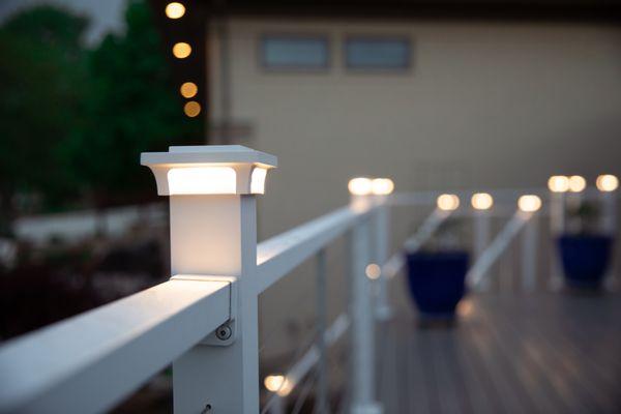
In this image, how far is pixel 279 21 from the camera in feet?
20.9

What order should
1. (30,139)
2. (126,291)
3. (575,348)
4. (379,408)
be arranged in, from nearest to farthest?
(379,408)
(575,348)
(126,291)
(30,139)

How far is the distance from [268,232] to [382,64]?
2.58m

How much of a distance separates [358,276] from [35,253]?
30.2 ft

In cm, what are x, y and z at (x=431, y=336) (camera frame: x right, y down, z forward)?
(74, 80, 324)

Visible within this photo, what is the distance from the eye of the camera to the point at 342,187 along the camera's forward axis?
6.62 m

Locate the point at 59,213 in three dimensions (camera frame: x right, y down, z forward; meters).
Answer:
(-9.49, 0.25, 19.88)

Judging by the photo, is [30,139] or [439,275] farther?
[30,139]

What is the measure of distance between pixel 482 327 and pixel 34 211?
17685 millimetres

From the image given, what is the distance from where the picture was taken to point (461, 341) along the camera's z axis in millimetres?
3133

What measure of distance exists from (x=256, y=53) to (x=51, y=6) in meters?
16.7

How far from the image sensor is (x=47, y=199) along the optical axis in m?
17.0

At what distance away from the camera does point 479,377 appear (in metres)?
2.58

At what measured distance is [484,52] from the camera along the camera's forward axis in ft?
21.9

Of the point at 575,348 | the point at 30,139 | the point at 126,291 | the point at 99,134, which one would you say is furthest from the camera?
the point at 30,139

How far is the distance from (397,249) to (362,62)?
2409 millimetres

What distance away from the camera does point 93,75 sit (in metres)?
13.1

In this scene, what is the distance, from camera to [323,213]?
6.54 meters

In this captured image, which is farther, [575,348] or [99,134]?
[99,134]

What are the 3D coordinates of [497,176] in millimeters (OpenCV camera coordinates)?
(2375, -388, 6680)

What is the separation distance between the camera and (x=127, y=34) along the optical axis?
12.7 m

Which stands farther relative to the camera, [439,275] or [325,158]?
[325,158]

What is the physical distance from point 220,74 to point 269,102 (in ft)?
2.25
